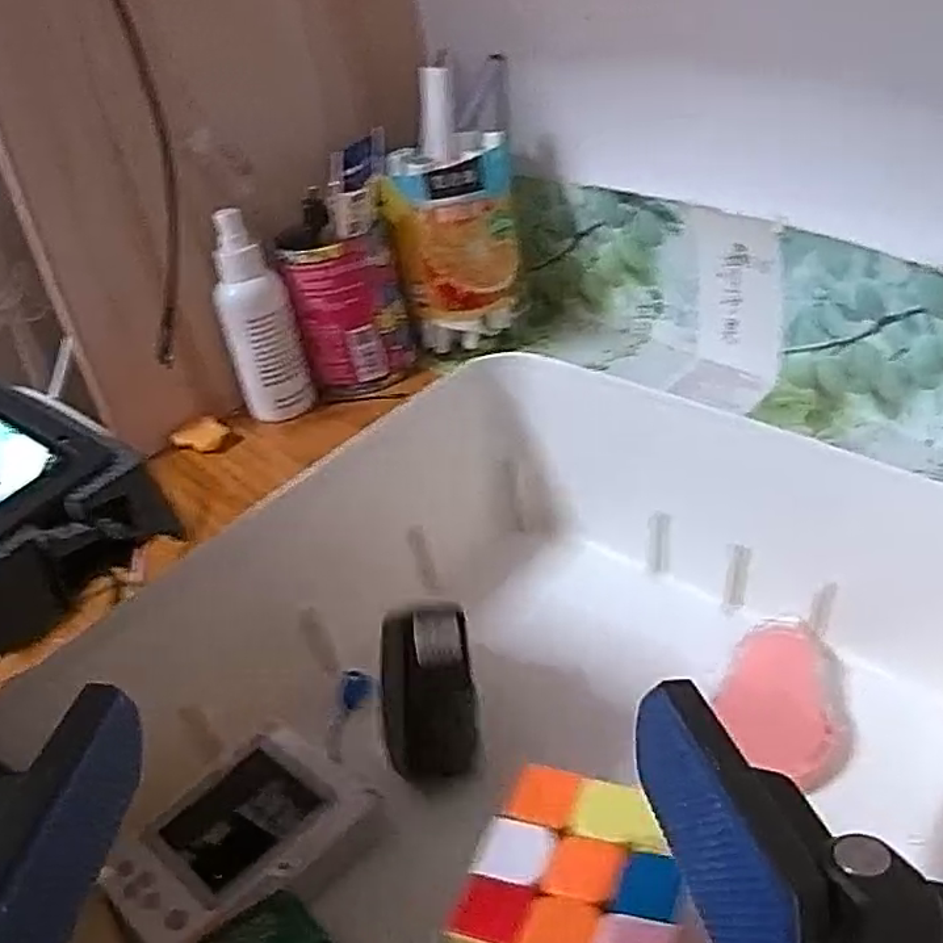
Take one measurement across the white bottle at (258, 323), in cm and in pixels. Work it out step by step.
Physical span ≈ 13.8 cm
Endpoints: (224, 209), (287, 419)
Apparent span = sqrt((287 - 224)^2 + (419 - 209)^2) = 219 px
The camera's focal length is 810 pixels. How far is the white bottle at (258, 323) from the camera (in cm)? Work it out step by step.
Distance from the camera = focal length * physical span / apparent span = 810 * 13.8 / 219 = 51.0 cm
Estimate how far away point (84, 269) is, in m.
0.441
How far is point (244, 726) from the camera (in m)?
0.301
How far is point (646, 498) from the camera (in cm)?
31.9
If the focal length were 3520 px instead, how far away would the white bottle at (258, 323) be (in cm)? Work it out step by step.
Distance from the camera = focal length * physical span / apparent span = 3520 * 13.8 / 219 = 221.8 cm
